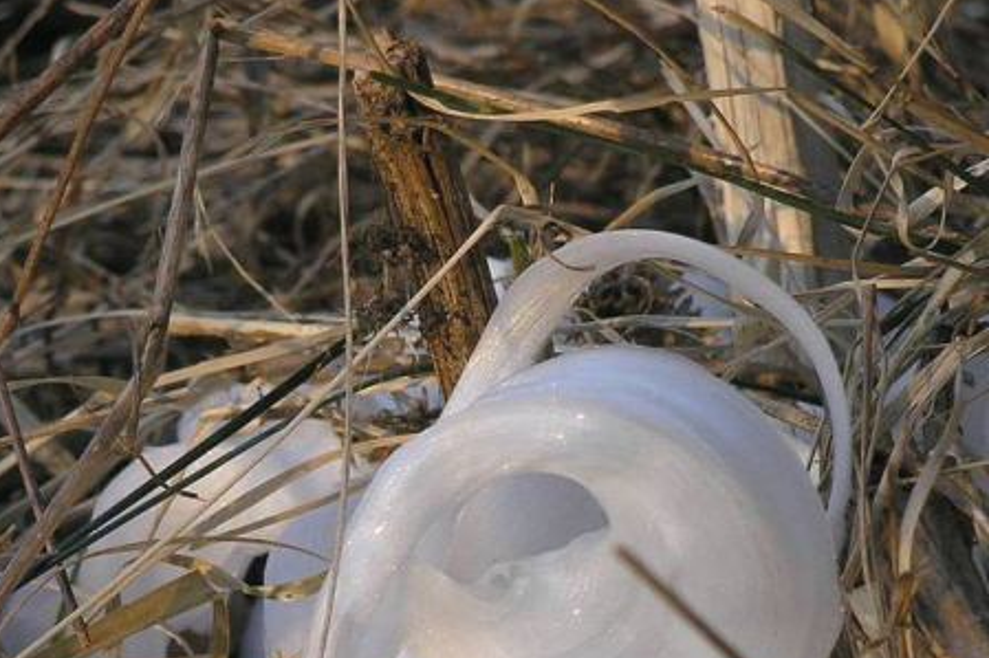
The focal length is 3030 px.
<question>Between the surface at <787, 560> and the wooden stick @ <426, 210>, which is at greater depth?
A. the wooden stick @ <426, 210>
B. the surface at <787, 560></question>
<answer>A. the wooden stick @ <426, 210></answer>
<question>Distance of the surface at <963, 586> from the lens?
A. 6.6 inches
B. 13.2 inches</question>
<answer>B. 13.2 inches</answer>
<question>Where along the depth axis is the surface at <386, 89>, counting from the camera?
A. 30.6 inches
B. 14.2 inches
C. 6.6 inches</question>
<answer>B. 14.2 inches</answer>
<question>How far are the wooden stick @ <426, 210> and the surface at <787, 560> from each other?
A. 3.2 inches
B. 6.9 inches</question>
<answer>A. 3.2 inches</answer>
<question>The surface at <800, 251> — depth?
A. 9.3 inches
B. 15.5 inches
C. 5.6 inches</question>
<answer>B. 15.5 inches</answer>
